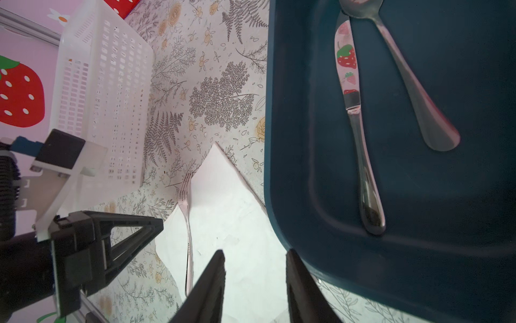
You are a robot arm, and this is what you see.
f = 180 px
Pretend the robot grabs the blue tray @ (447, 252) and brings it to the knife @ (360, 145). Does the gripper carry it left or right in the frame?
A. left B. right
A
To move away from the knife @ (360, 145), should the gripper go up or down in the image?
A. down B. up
A
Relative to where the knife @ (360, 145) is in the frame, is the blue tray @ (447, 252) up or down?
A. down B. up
A
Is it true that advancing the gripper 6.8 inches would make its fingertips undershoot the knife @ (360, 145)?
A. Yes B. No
B
